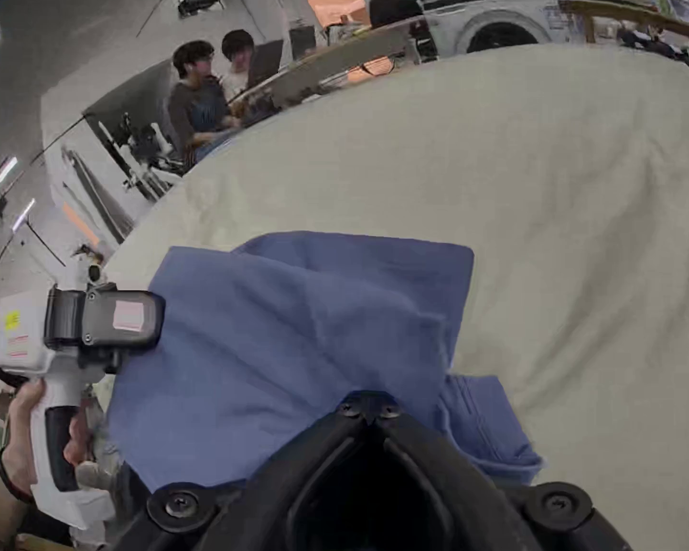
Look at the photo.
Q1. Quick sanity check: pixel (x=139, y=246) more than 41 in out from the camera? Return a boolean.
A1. False

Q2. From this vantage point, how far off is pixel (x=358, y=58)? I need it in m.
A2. Around 0.948 m.

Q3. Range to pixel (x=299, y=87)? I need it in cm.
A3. 116.0 cm from the camera.

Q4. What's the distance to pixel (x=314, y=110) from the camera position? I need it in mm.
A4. 692 mm from the camera.

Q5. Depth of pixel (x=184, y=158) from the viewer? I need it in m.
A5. I'd estimate 1.450 m.

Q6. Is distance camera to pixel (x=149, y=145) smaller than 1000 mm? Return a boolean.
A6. False

